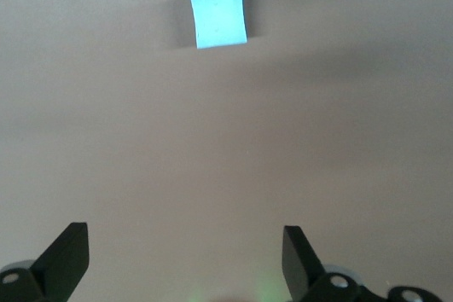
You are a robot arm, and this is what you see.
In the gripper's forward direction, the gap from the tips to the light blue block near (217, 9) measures 0.229m.
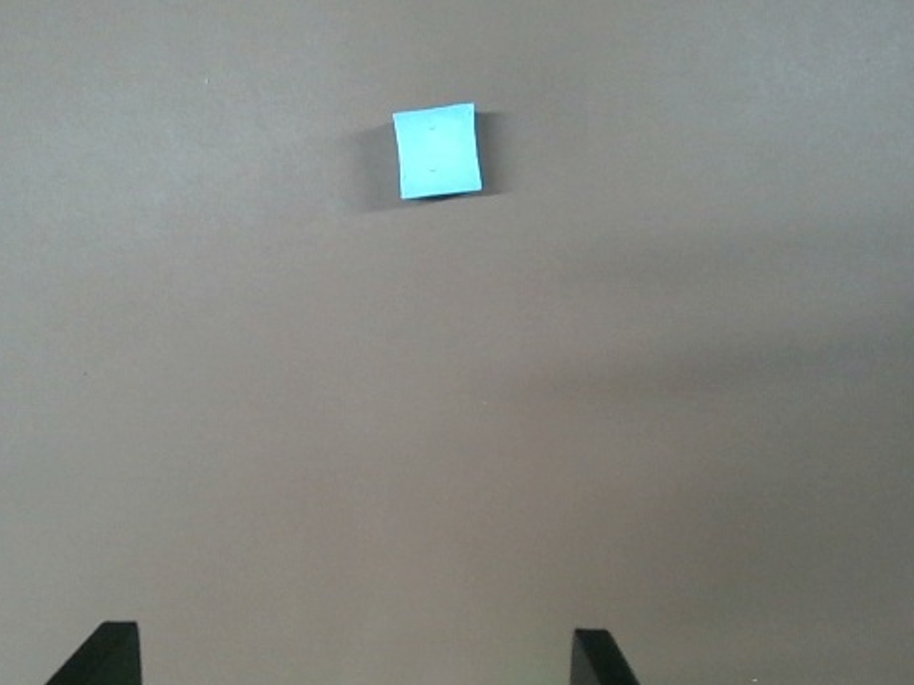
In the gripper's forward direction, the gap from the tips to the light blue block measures 0.388m.
